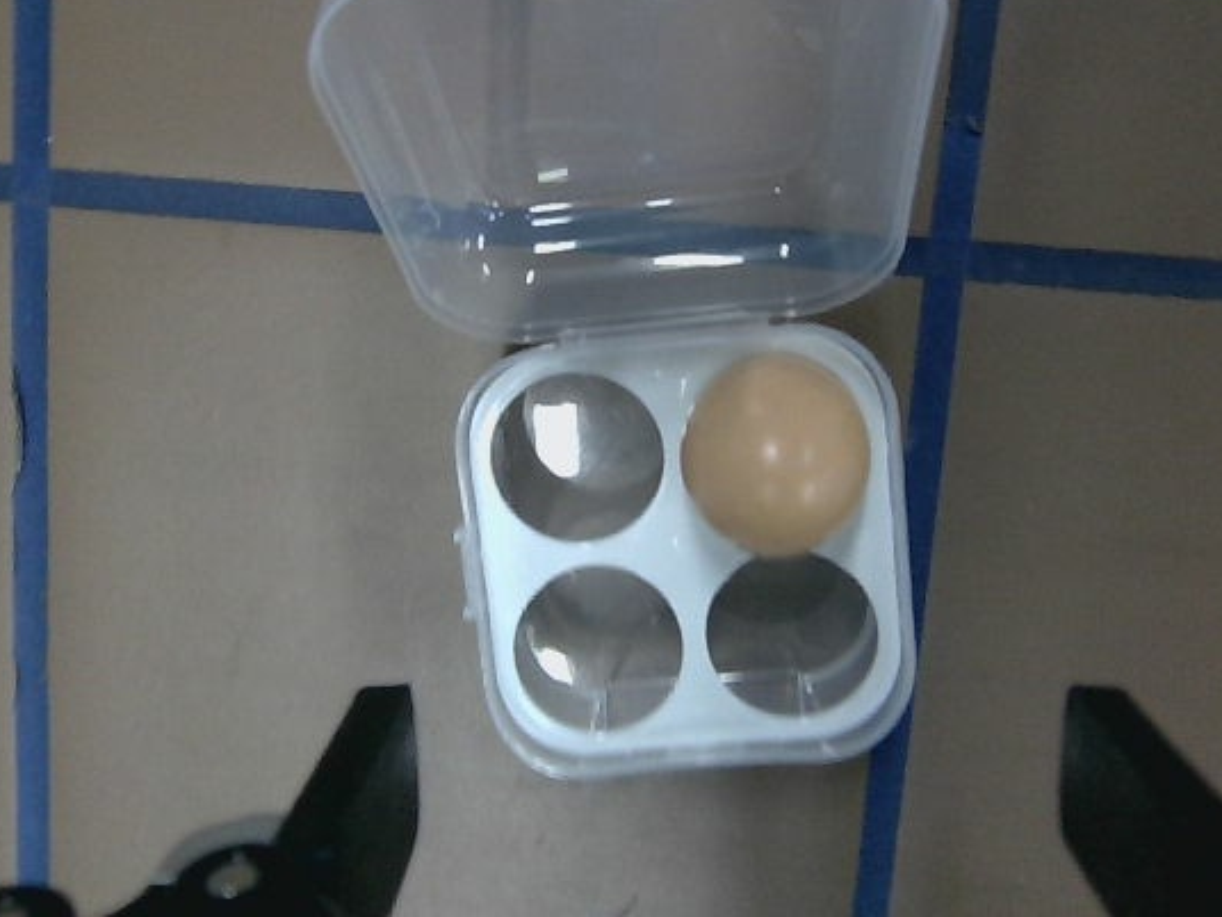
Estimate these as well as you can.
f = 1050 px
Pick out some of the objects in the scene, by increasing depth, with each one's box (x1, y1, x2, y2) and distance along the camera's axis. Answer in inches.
brown egg: [682, 354, 869, 557], 8.7 in
clear plastic egg container: [458, 326, 914, 776], 11.0 in

